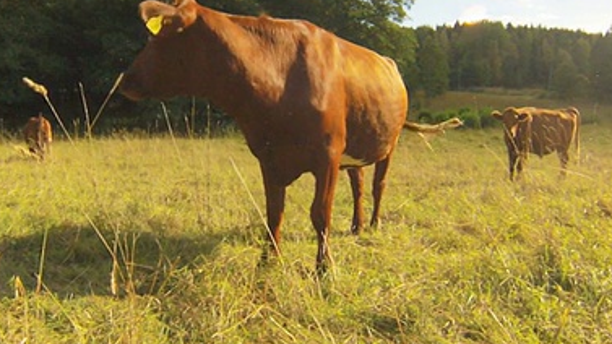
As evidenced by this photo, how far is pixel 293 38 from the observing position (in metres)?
3.84

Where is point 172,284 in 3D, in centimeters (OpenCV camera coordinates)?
(-87, 73, 319)

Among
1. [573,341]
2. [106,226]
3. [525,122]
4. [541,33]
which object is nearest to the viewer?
[573,341]

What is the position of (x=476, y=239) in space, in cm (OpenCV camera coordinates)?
(152, 59, 466)

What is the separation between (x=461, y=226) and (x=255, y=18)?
2902 mm

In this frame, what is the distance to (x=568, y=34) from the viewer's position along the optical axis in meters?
74.7

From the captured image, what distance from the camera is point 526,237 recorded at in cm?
427

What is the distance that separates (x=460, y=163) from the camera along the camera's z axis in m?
12.0

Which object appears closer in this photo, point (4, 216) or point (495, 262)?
point (495, 262)

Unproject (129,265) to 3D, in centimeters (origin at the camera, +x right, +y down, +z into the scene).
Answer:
(-123, 64, 338)

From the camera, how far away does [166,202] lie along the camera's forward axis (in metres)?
6.09

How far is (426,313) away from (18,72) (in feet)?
89.0

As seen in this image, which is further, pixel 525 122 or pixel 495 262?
pixel 525 122

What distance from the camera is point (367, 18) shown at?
2589cm

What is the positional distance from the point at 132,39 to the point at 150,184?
1895cm

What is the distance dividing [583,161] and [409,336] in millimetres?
11860

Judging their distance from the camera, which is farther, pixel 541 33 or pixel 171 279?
pixel 541 33

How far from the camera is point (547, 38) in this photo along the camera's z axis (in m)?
74.2

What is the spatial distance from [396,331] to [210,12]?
243cm

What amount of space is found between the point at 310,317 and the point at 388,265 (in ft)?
3.94

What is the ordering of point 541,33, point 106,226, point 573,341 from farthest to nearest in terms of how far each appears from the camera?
1. point 541,33
2. point 106,226
3. point 573,341

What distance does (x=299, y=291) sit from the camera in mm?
3005

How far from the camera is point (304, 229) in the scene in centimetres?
520
